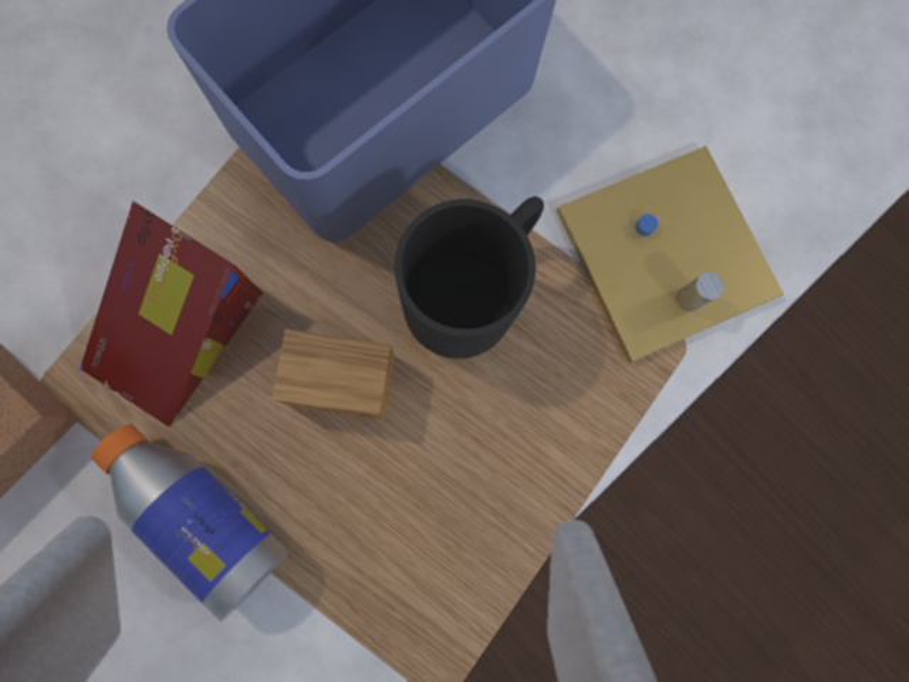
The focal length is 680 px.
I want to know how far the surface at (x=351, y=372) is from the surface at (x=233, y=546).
12.0 cm
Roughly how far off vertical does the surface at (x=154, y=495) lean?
83°
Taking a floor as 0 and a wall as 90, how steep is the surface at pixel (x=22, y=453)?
90°
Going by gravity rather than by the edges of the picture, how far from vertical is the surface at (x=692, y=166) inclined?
90°
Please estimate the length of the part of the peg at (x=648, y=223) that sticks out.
0.8 cm
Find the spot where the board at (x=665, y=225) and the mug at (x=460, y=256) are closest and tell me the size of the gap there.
3.6 cm
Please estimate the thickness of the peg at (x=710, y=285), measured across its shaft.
1.8 cm
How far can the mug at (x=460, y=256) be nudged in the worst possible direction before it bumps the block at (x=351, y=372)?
1.8 cm
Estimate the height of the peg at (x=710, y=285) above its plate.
3.6 cm
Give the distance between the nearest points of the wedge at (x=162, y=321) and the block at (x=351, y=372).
4.0 cm
